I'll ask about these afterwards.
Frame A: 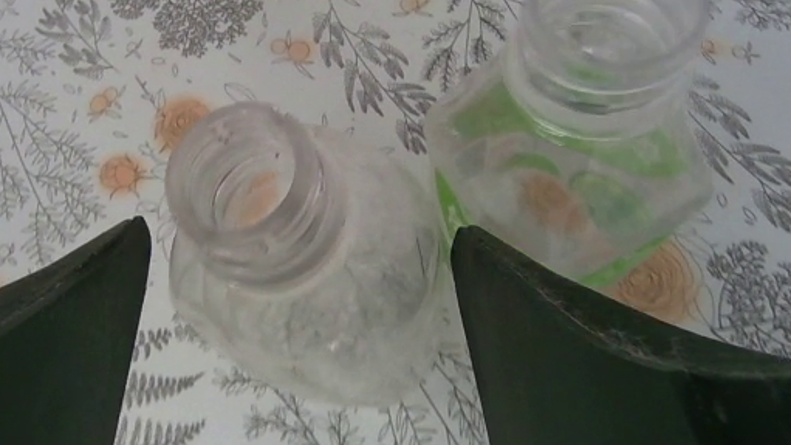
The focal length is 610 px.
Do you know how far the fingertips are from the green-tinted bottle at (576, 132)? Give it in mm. 67 millimeters
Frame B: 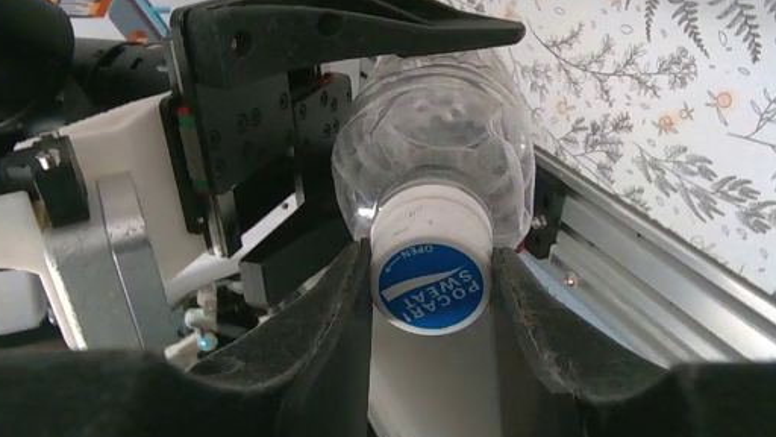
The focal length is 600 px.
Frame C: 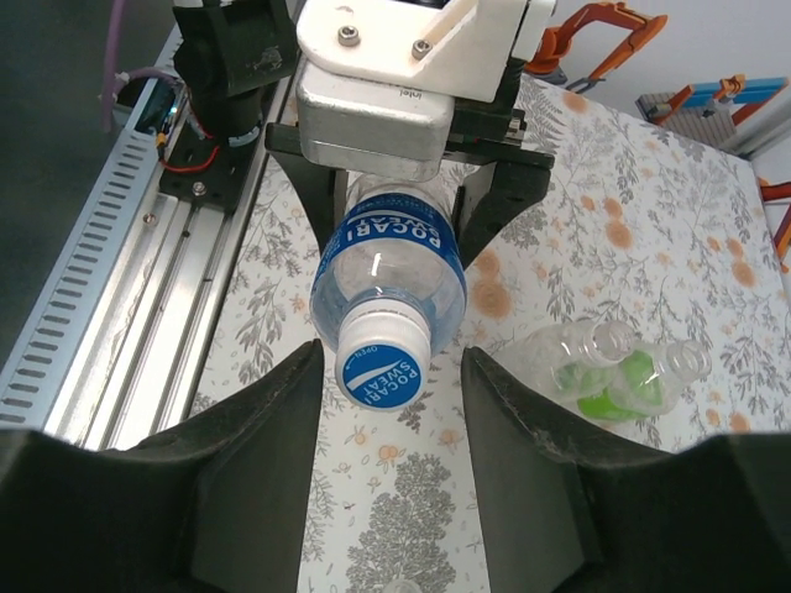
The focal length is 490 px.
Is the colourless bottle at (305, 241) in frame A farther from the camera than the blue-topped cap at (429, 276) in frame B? No
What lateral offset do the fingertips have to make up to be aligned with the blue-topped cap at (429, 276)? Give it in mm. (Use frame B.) Left 1 millimeter
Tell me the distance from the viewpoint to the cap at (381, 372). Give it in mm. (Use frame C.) 150 millimeters
